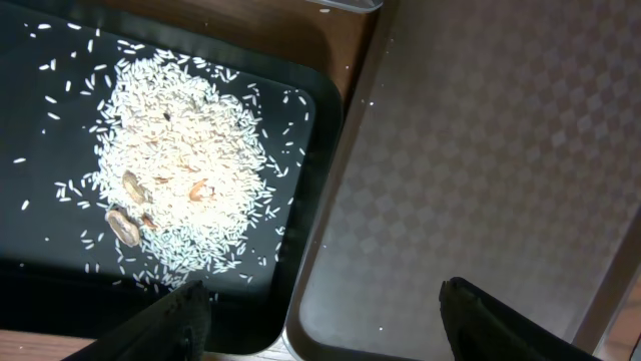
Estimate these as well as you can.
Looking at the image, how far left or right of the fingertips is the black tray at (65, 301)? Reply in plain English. The sideways correction needed to align the end effector with the black tray at (65, 301) is 0.167 m left.
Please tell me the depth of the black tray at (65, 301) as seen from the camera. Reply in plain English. Along the camera's viewing axis, the black tray at (65, 301) is 0.209 m out.
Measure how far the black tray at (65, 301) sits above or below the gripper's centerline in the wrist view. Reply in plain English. The tool-frame vertical offset from the gripper line to the black tray at (65, 301) comes out to 0.090 m down.
